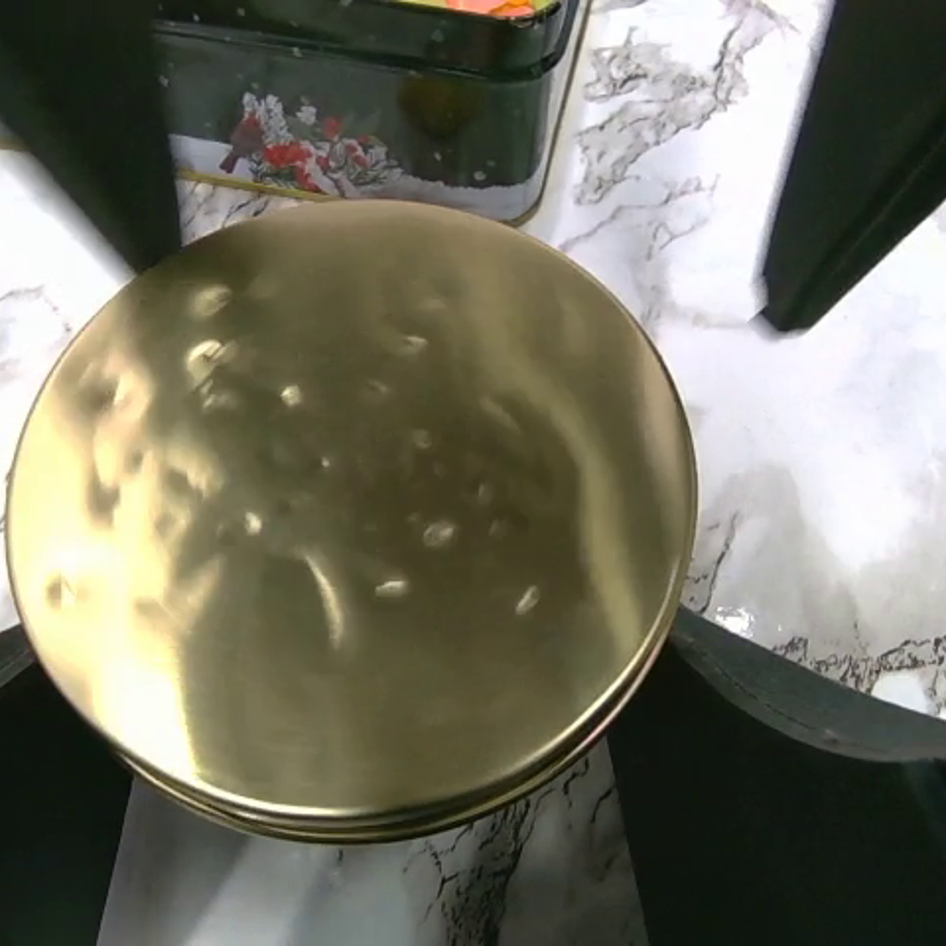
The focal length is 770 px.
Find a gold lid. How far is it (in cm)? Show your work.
Pixel: (353, 487)
Edge pixels: (120, 752), (592, 280)
Apparent size = √((592 - 120)² + (752 - 280)²) = 668 px
True size ≈ 7.9 cm
Depth = focal length × true size / apparent size = 770 × 7.9 / 668 = 9.1 cm
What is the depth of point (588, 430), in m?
0.092
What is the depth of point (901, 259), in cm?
19.1
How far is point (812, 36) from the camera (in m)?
0.230
